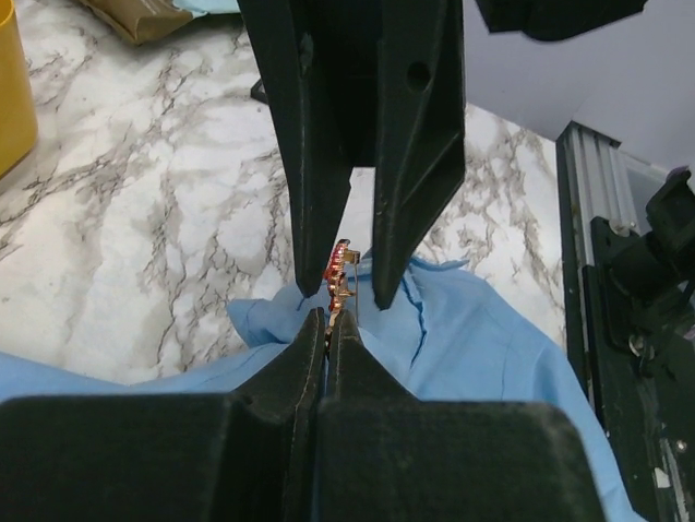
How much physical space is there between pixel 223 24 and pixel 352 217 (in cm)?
34.6

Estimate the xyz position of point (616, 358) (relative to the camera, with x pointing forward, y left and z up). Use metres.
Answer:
(0.431, -0.277, -0.100)

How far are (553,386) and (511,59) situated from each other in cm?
49.7

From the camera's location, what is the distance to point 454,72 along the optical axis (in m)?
0.158

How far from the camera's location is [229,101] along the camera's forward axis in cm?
48.6

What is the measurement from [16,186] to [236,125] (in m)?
0.209

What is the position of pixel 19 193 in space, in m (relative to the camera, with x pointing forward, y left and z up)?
(0.347, 0.267, 0.055)

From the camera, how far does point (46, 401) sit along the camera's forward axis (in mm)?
34

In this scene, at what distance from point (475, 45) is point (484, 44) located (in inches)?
0.55

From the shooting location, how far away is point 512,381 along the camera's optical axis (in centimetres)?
37.3

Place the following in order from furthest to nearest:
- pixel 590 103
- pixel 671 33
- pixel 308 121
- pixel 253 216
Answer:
pixel 590 103 → pixel 671 33 → pixel 253 216 → pixel 308 121

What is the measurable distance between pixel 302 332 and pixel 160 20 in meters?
0.484

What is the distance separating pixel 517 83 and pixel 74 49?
59.6 cm

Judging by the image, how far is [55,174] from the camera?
0.367 m

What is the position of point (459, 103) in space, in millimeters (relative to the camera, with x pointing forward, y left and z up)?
(168, -44, 62)

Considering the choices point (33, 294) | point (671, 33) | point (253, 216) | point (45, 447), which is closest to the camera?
point (45, 447)

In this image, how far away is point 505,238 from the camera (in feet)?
1.603

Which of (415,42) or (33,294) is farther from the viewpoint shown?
(33,294)

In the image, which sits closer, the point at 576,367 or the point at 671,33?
the point at 576,367

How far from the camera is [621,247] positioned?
530mm

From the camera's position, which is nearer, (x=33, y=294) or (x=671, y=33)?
(x=33, y=294)

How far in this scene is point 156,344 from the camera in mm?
310

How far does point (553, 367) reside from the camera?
0.375m
